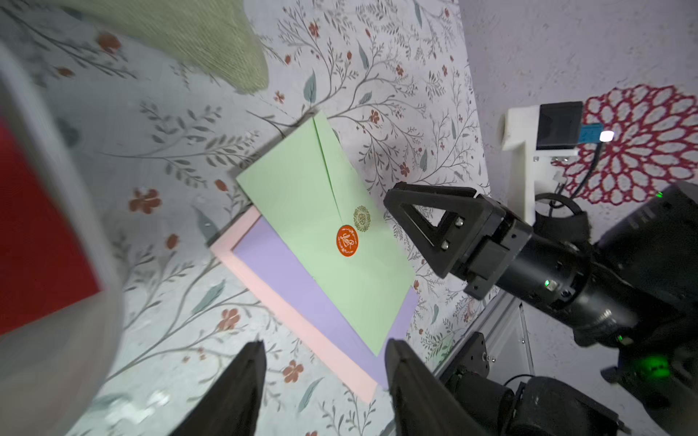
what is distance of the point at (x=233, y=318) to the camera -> 182 millimeters.
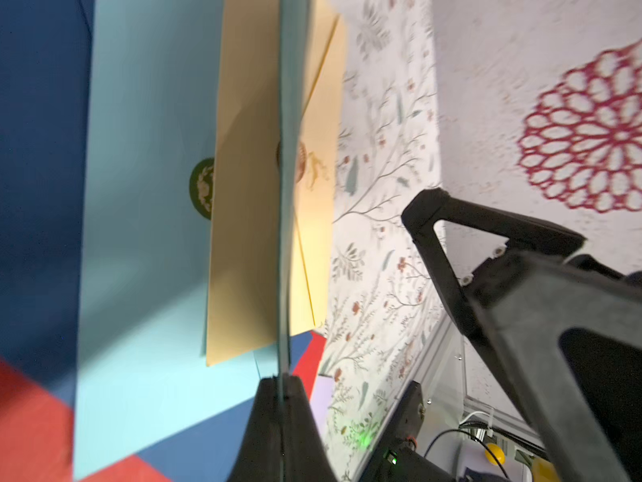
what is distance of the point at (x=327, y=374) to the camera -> 212 millimeters.
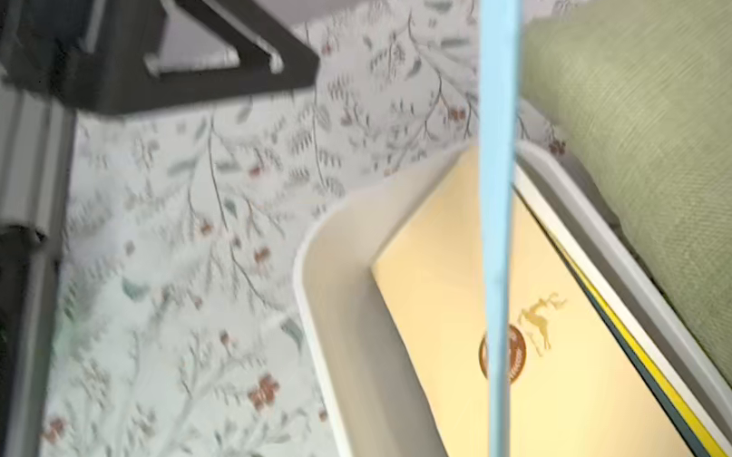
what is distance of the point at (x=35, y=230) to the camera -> 528 millimeters.
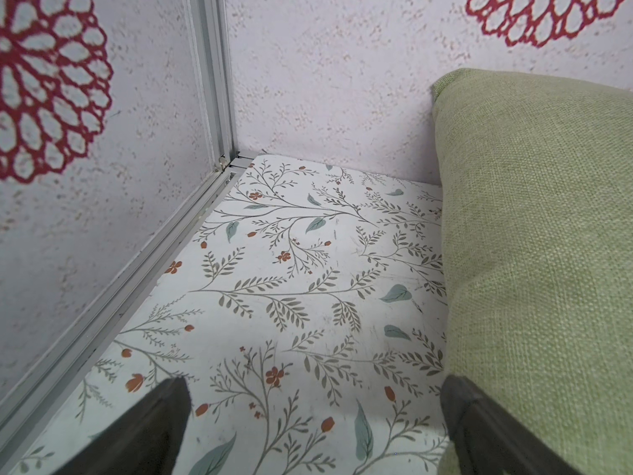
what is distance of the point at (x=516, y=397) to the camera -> 116 millimeters.
